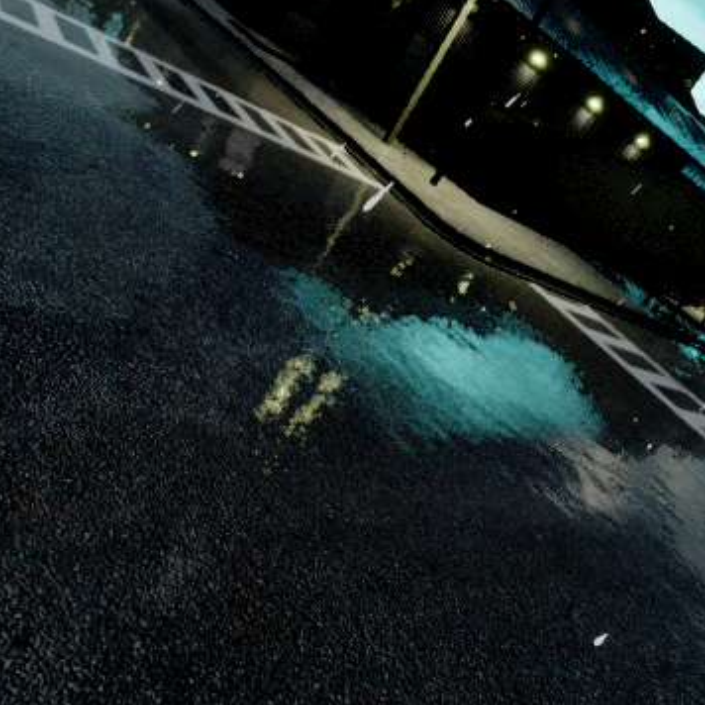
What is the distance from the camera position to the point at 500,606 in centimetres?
459

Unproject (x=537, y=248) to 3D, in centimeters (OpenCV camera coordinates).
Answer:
(572, -323, 2006)

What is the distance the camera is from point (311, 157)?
14430mm

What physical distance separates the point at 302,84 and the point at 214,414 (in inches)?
828

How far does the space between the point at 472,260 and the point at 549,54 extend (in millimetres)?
20016

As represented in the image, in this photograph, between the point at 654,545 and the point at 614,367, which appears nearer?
the point at 654,545

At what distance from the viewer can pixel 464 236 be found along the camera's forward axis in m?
14.9

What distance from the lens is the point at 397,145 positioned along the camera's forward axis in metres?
22.9

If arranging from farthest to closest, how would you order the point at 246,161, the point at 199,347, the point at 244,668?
the point at 246,161
the point at 199,347
the point at 244,668

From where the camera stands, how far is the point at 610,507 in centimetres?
714

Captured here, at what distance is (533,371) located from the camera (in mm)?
9882

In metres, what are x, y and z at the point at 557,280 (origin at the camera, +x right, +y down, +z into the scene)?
(5.42, -1.91, 17.15)

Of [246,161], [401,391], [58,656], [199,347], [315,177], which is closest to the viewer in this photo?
[58,656]

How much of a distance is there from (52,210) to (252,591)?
4.19 meters

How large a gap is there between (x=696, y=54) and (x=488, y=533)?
123ft

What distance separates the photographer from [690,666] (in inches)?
209

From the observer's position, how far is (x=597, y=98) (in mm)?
32485

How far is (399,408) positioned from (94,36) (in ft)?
36.4

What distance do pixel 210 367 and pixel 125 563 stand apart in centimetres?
215

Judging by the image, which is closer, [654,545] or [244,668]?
[244,668]

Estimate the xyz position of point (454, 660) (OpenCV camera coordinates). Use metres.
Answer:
(0.62, 1.90, 3.90)

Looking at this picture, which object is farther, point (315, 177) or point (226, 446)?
point (315, 177)

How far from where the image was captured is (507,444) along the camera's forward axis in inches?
278
